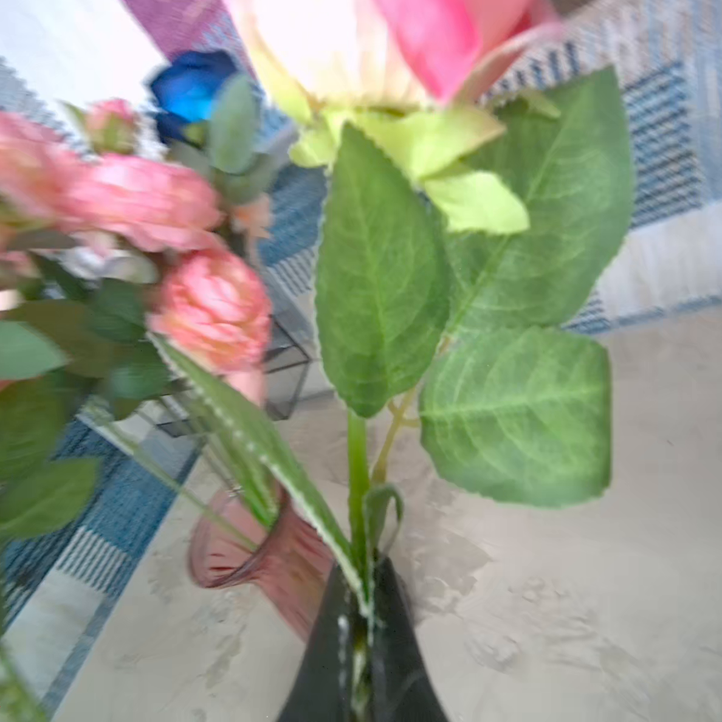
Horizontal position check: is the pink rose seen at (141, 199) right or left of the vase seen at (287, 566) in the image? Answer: Left
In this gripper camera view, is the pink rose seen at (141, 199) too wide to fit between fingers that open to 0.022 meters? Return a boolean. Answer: True
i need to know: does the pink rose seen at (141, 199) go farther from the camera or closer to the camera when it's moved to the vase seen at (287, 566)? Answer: Farther
